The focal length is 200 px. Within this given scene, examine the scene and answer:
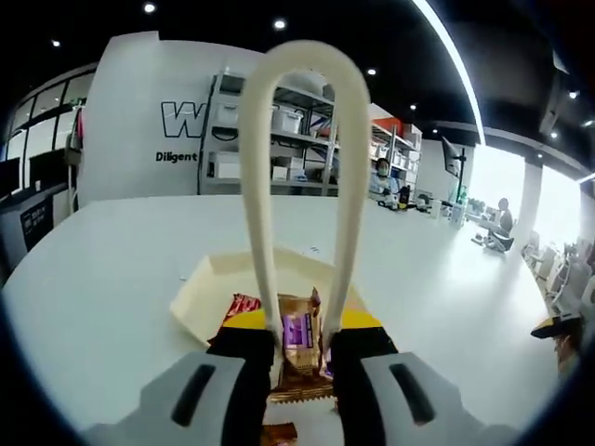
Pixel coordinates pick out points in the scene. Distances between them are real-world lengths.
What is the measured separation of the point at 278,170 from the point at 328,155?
0.65 metres

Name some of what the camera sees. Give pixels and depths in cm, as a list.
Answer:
- red-wrapped bar [244, 304]: 18.5 cm
- brown-wrapped snack [299, 334]: 10.0 cm
- cream container [199, 293]: 19.4 cm

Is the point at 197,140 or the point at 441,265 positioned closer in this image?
the point at 441,265

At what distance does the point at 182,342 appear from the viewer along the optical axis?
0.14 m

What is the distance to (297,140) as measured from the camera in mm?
2389

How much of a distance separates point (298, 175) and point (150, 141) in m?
1.95

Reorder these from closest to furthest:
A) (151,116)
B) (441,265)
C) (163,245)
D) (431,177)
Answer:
(163,245)
(441,265)
(151,116)
(431,177)

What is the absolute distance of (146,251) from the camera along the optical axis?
0.27 m

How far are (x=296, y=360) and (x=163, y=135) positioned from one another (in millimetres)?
2499

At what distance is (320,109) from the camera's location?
99.25 inches

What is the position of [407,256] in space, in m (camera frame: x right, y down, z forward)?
(0.256, 0.081, 0.422)

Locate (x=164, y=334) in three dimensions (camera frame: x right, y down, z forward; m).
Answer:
(-0.138, 0.111, 0.137)

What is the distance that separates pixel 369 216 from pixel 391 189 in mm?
1561

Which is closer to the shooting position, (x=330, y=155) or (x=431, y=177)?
(x=330, y=155)

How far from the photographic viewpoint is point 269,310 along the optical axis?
7.3cm

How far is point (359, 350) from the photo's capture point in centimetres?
6.1

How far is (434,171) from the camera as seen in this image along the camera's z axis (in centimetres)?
409.9

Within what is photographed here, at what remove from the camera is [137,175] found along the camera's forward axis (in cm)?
161.8
